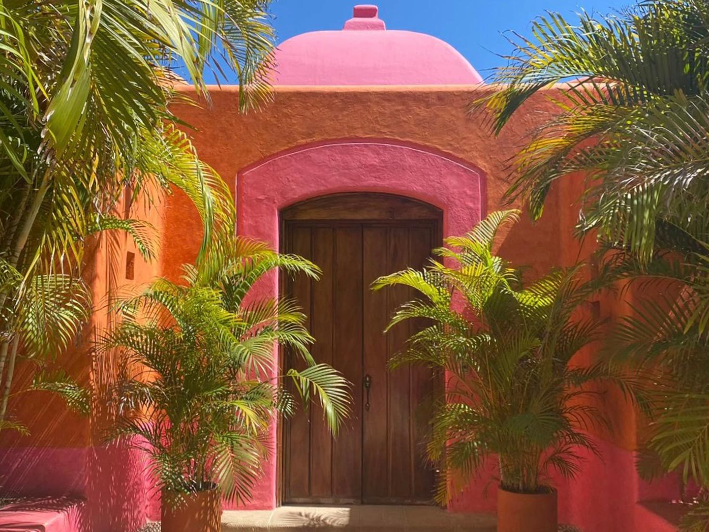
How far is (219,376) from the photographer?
480 cm

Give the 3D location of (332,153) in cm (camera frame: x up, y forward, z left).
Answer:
(100, 639, 20)

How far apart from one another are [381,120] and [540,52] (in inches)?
99.6

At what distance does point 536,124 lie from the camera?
6378 mm

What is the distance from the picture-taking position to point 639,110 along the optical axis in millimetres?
3366

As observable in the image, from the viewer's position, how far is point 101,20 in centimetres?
247

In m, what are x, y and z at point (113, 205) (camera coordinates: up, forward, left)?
(0.37, 4.44, 1.50)

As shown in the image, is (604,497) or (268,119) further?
(268,119)

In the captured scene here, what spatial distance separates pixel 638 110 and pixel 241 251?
113 inches

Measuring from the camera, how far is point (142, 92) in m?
2.61

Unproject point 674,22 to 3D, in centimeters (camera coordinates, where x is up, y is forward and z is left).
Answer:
(120, 353, -158)

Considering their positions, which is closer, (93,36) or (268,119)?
(93,36)

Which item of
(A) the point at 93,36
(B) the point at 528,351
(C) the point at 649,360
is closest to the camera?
(A) the point at 93,36

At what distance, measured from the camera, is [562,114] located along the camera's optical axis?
4455mm

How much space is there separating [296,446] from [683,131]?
14.8 ft

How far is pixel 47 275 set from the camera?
165 inches

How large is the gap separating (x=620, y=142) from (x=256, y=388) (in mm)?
2837

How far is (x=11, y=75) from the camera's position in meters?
2.74

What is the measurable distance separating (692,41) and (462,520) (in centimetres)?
404

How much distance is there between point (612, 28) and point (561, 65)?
1.10 ft

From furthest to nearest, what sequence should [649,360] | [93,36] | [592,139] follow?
[592,139]
[649,360]
[93,36]

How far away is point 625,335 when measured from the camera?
157 inches
